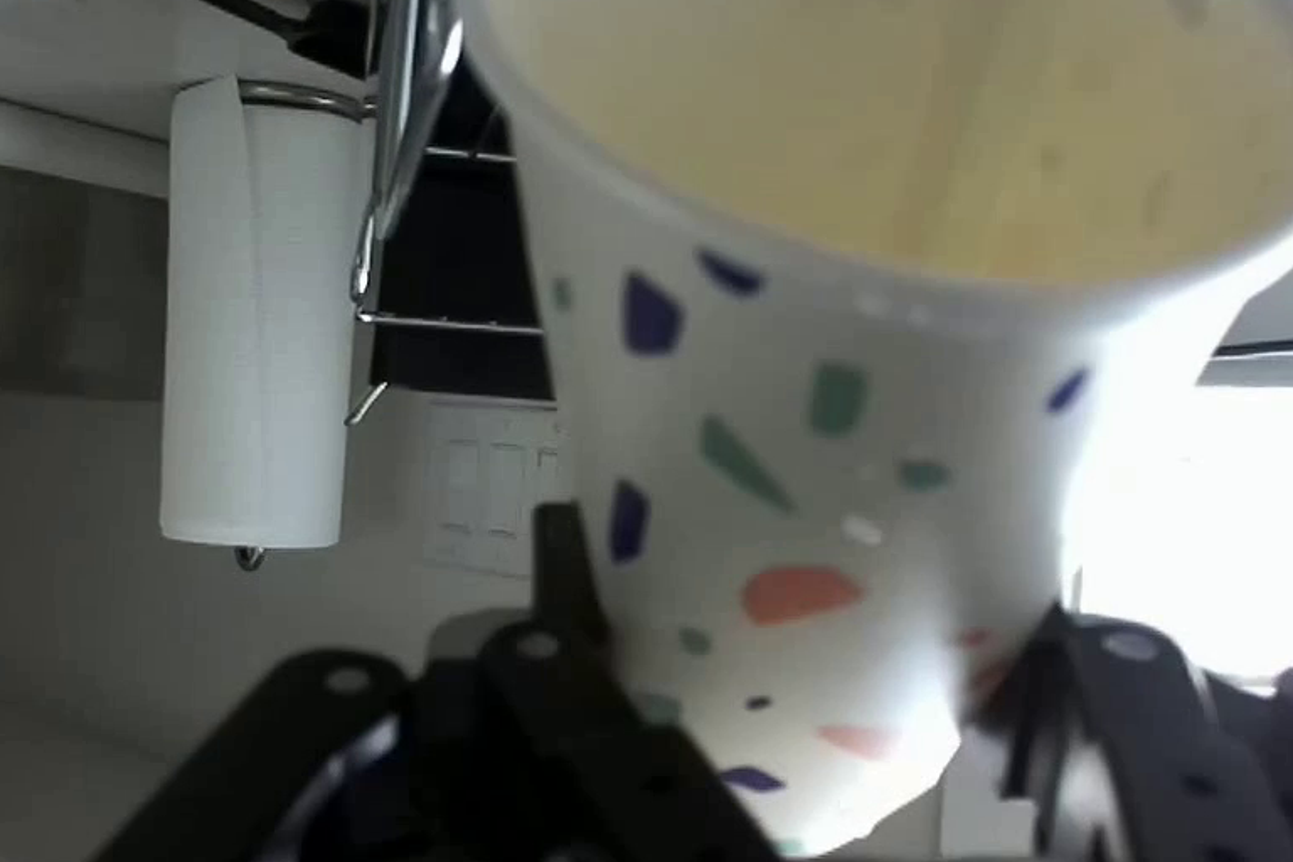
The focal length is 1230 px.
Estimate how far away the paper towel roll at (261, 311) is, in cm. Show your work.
Physical size ≈ 27.3 cm
Edges: (249, 544), (272, 107)
Apparent size = √((272 − 249)² + (544 − 107)²) = 438 px
Distance = focal length × physical size ÷ apparent size = 1230 × 27.3 ÷ 438 = 76.7 cm
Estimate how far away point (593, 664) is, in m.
0.120
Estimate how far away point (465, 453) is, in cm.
91.1
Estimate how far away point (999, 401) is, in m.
0.089
